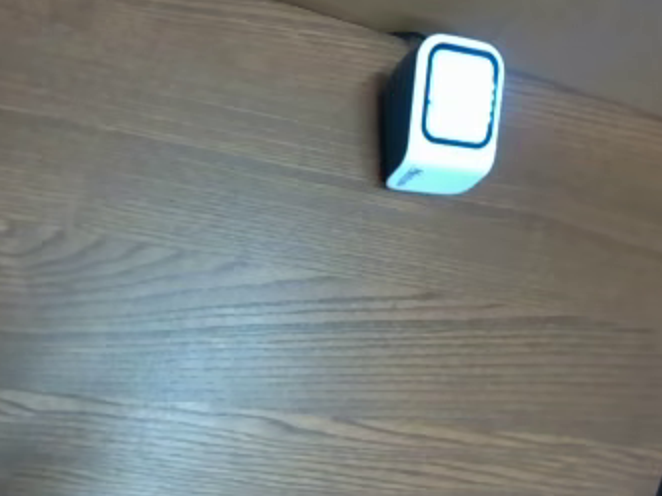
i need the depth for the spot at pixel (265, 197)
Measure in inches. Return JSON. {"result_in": 22.1}
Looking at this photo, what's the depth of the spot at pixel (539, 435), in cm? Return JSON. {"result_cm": 61.8}
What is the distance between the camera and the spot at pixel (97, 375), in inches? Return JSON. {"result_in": 18.6}
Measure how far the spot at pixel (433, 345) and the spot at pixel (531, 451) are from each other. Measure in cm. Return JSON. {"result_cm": 14.0}
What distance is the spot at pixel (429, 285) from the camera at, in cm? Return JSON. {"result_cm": 60.7}
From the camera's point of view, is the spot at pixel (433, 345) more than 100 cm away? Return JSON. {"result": false}
